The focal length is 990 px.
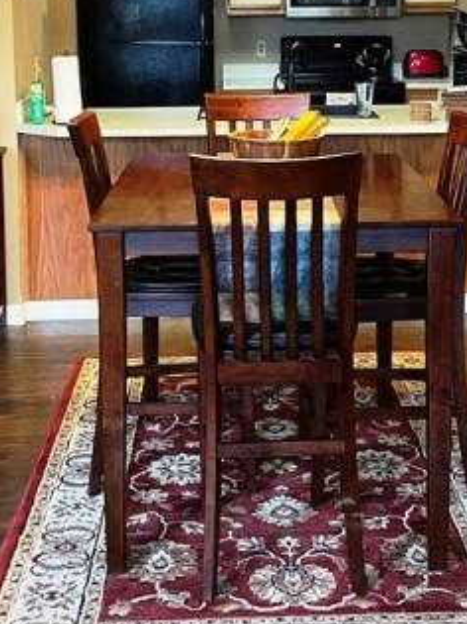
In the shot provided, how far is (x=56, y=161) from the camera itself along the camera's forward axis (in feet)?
14.4

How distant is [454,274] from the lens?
2.50 metres

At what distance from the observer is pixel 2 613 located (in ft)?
8.06

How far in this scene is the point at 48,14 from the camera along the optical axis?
16.6 ft

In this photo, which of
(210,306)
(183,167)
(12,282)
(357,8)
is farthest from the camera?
(357,8)

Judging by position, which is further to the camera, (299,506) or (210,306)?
(299,506)

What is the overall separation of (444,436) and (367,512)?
1.51 ft

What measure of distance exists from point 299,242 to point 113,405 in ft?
1.98

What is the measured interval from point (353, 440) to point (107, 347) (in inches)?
24.7

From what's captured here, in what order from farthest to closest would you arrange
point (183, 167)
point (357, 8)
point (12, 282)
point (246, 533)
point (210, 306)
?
point (357, 8)
point (12, 282)
point (183, 167)
point (246, 533)
point (210, 306)

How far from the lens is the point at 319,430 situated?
2.83 metres

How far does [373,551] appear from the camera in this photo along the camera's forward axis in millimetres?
2644

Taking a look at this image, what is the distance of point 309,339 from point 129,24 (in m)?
3.84

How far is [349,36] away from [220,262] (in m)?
4.06

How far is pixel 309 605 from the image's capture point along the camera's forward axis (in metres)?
2.45

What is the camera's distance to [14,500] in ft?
9.79

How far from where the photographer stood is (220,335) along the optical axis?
248 cm

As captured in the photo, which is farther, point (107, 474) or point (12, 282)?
point (12, 282)

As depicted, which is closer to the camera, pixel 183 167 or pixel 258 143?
pixel 258 143

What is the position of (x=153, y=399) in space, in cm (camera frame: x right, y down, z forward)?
(-26, 27, 331)

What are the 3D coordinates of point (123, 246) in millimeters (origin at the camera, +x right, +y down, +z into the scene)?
(-265, -162, 2430)

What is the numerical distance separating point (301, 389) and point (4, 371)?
1.41 m

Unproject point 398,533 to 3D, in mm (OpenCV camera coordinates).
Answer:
(438, 571, 2729)
